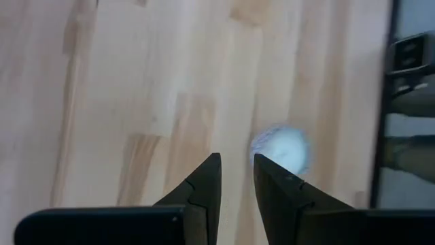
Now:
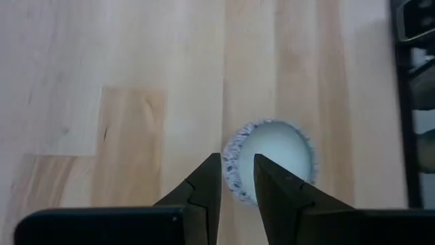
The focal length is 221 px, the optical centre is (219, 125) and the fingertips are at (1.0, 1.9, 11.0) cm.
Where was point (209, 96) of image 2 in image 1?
[244, 105]
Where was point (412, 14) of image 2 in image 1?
[398, 55]
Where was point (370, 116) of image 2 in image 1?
[355, 125]
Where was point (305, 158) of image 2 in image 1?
[303, 157]
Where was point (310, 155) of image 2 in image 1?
[307, 154]
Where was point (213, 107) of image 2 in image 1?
[246, 113]
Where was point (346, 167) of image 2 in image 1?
[331, 164]
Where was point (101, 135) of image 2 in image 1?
[175, 124]
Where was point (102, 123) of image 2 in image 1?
[176, 116]
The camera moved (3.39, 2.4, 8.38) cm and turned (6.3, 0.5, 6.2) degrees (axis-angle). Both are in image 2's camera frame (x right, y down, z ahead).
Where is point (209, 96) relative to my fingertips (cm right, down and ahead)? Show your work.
Same point in image 1: (244, 105)
Lens distortion: small
With the camera's turn undone = (244, 105) rotated by (-6.3, -0.5, -6.2) degrees = (241, 127)
Shift in x = 241 − 209 = 32 px
Pixels from centre = 241 − 219 = 22 px
Depth = (focal length × move right − pixels from centre × move ahead) ÷ shift = (221 × 3.39 − 22 × 8.38) ÷ 32 = (749.19 − 184.36) ÷ 32 = 564.83 ÷ 32 = 17.7 cm
Right of the camera = (x − centre x) × depth ÷ focal length = (209 − 219) × 17.7 ÷ 221 = -0.8 cm
Down from the camera = (y − centre y) × depth ÷ focal length = (96 − 125) × 17.7 ÷ 221 = -2.3 cm
Offset = (right, down, depth) − fingertips = (-0.8, -2.3, 17.7) − (1.0, 1.9, 11.0) = (-1.8, -4.2, 6.7) cm
Between the fingers? no
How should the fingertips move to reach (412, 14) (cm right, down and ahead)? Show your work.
Same point in image 1: (398, 55)
Lens distortion: small
With the camera's turn undone = (398, 55) rotated by (-6.3, -0.5, -6.2) degrees = (382, 63)
Shift in y = 63 − 14 = 49 px
Pixels from centre = 63 − 125 = -62 px
Depth = (focal length × move down − pixels from centre × move ahead) ÷ shift = (221 × 2.4 − (-62) × 8.38) ÷ 49 = (530.4 − (-519.56)) ÷ 49 = 1049.96 ÷ 49 = 21.4 cm
Right of the camera ≈ 19.0 cm
Down from the camera ≈ -10.8 cm
Offset = (right, down, depth) − fingertips = (19.0, -10.8, 21.4) − (1.0, 1.9, 11.0) = (18.0, -12.7, 10.4) cm
Between the fingers? no
